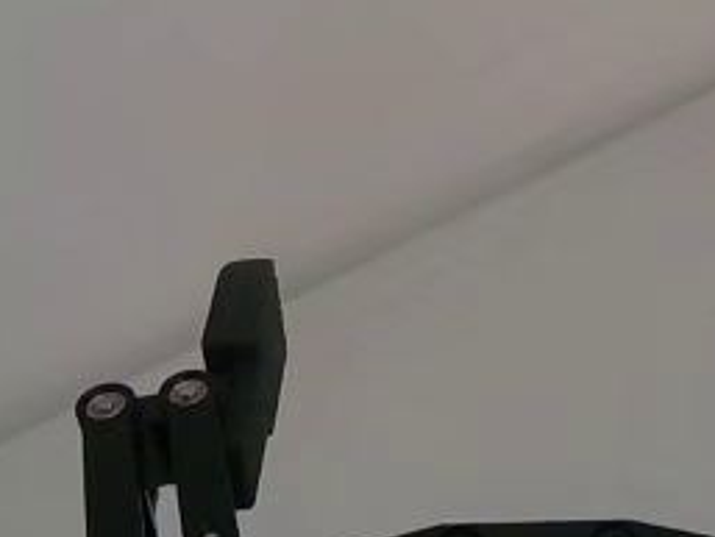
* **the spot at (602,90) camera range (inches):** 17.5
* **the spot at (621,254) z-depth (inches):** 14.0
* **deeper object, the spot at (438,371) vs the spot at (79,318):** spot at (79,318)
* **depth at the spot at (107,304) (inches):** 15.0
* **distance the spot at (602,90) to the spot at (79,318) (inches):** 8.8
